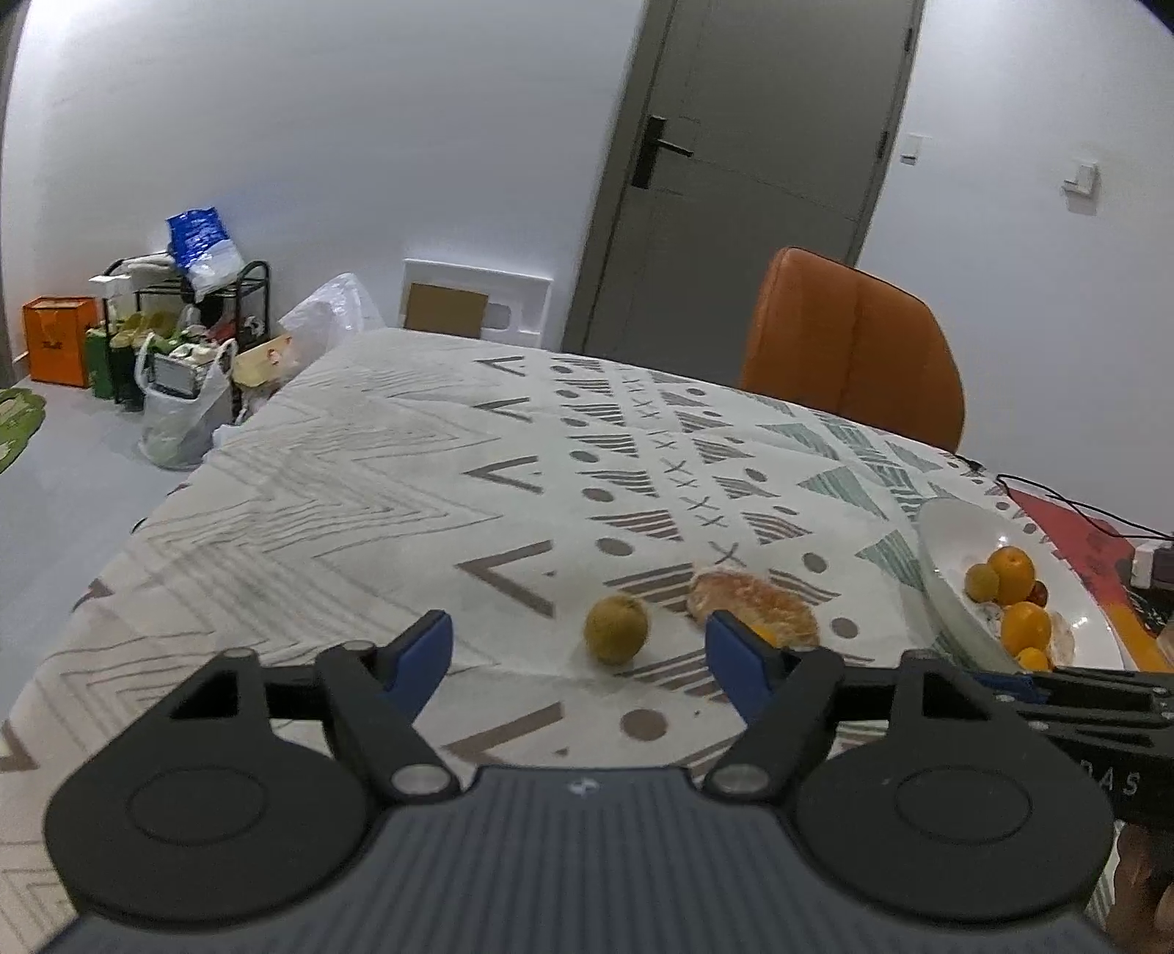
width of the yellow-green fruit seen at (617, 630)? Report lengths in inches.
1.0
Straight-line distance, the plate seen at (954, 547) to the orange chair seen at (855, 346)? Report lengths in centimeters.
55.8
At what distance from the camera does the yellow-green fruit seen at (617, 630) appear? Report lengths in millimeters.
208
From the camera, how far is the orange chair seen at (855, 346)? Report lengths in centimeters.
78.7
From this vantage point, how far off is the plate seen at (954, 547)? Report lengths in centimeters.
33.2
